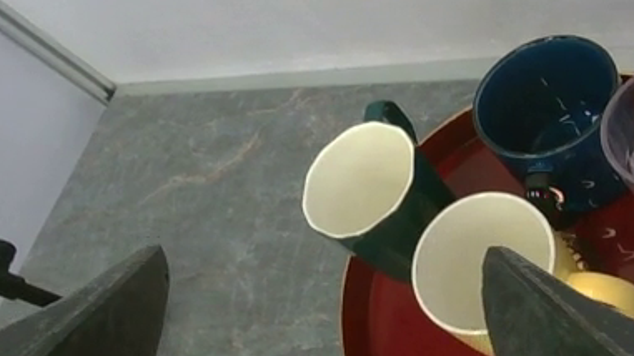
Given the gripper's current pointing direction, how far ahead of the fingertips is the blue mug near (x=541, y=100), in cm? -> 24.3 centimetres.
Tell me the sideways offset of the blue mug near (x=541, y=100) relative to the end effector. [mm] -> 146 millimetres to the right.
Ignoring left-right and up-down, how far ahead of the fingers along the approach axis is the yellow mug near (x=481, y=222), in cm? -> 13.1 centimetres.
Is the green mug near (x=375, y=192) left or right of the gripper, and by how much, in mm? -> 29 millimetres to the right.
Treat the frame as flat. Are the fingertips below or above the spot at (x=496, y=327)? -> Above.
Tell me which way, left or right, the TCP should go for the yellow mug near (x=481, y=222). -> Right.
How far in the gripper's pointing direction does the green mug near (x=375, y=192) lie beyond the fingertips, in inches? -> 6.7 inches.
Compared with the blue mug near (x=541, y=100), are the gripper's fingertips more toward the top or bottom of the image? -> Bottom.
